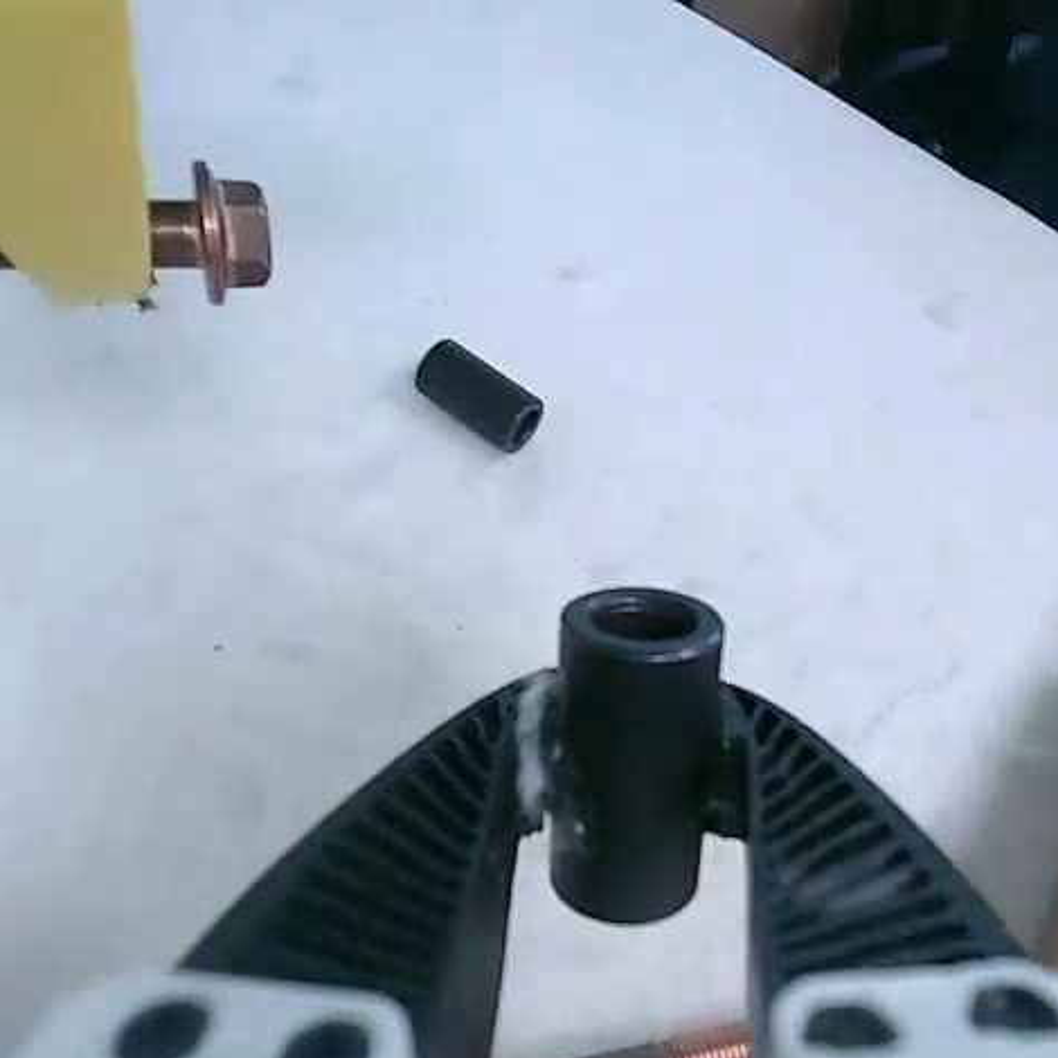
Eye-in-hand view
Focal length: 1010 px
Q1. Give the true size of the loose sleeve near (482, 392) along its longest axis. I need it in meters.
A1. Probably 0.037 meters.

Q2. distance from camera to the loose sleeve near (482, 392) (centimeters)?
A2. It's roughly 28.4 centimeters from the lens.

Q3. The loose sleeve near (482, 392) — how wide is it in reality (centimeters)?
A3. 1.8 centimeters wide.

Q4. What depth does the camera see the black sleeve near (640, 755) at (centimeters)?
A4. 12.0 centimeters or so.

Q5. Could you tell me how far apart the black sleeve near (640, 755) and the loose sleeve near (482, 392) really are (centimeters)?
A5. Around 18.3 centimeters, point to point.

